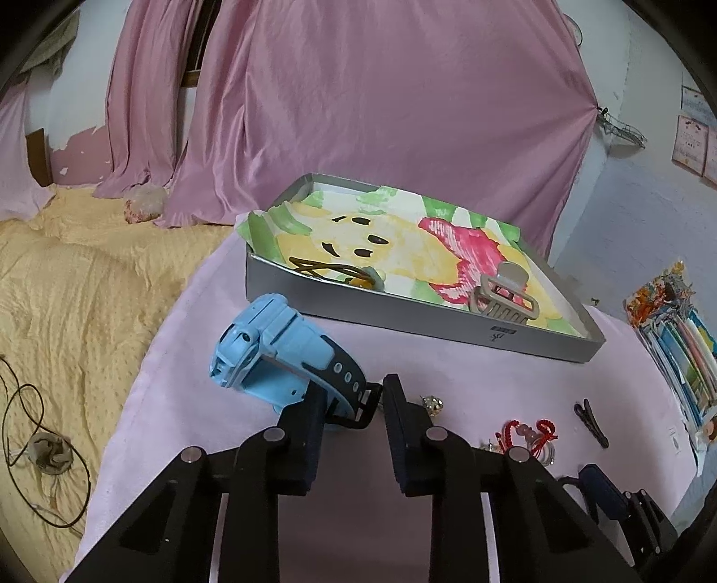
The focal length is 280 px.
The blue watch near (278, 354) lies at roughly 100 mm from the camera.
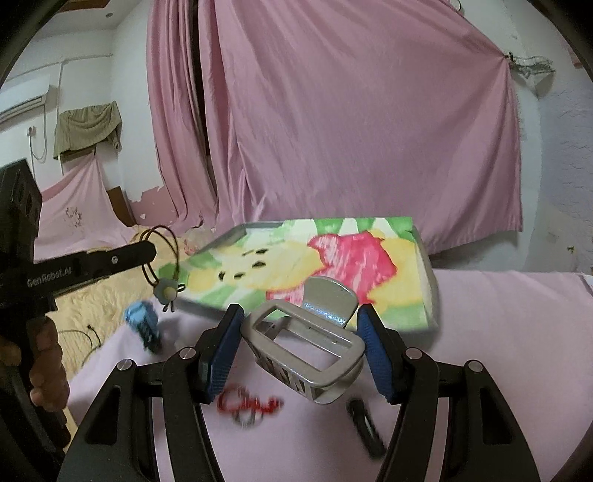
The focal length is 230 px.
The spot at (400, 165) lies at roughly 863 mm from the camera.
